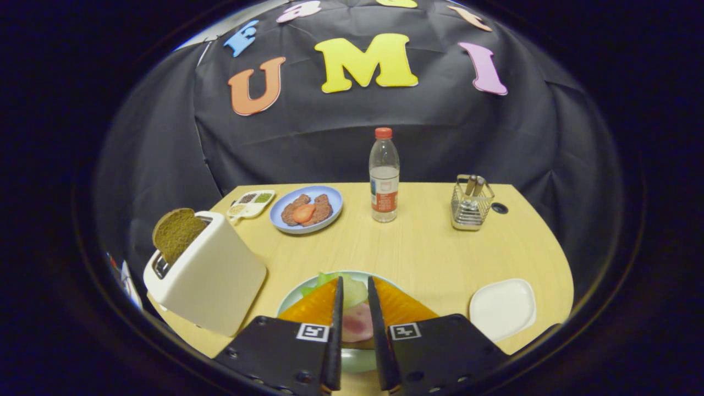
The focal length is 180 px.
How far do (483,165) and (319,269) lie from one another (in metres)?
0.744

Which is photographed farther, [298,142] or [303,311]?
[298,142]

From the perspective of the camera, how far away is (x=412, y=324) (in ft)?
0.206

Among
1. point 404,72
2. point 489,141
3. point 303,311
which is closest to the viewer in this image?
point 303,311

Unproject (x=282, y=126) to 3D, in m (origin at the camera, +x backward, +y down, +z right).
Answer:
(-0.632, -0.356, -0.313)

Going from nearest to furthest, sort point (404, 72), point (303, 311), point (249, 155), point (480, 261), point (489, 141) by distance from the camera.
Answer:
point (303, 311) < point (480, 261) < point (404, 72) < point (489, 141) < point (249, 155)

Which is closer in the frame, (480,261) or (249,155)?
(480,261)

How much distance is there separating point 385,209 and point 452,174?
445mm

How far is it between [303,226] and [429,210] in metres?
0.323

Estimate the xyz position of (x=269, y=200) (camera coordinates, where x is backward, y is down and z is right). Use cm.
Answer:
(-54.4, -0.2, -29.6)

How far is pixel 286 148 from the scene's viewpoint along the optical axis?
686 millimetres

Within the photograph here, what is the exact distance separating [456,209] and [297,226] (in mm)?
390

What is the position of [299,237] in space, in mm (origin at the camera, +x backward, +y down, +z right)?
(-402, 102, -139)

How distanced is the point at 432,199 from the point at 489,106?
0.513 metres

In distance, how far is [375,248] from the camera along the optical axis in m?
0.347

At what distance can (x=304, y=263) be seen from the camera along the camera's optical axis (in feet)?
1.075

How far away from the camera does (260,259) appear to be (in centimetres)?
34.1

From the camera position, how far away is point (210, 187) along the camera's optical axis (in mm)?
737

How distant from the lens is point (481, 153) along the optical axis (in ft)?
1.870

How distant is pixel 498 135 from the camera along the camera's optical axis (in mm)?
498

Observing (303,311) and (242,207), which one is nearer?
(303,311)

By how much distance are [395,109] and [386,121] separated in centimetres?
6.8

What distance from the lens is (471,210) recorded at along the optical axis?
0.343 meters
